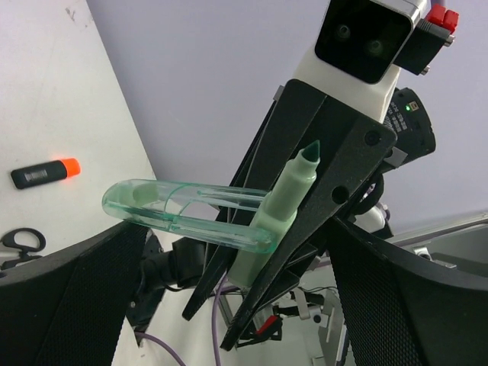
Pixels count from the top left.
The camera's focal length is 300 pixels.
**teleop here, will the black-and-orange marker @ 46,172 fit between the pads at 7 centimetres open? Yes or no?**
yes

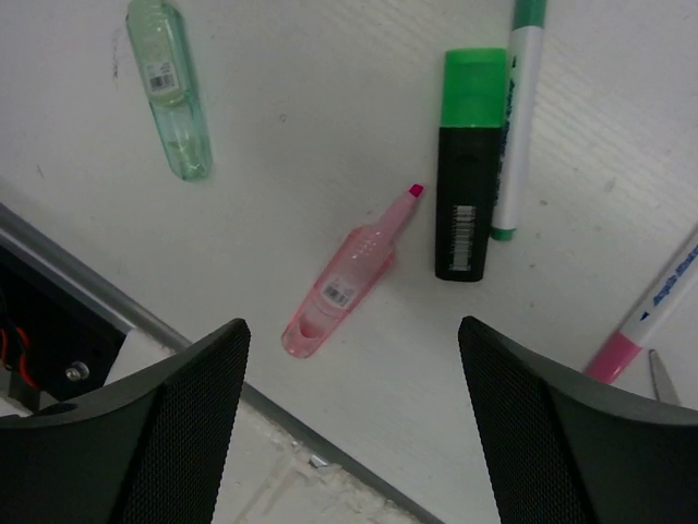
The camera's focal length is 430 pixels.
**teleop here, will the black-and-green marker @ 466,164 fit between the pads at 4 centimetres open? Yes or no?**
yes

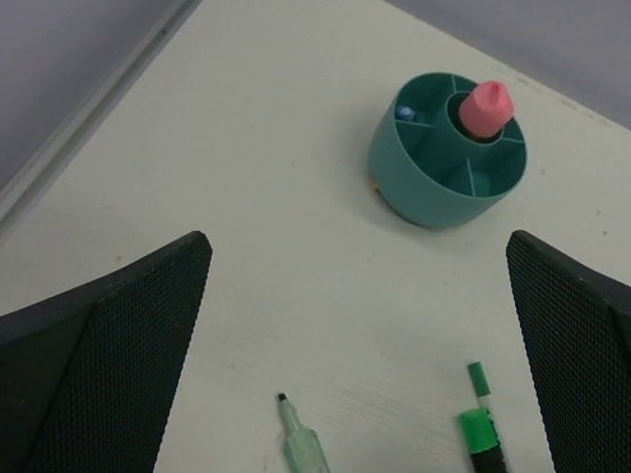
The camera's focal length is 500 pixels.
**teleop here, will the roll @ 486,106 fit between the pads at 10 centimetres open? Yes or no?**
yes

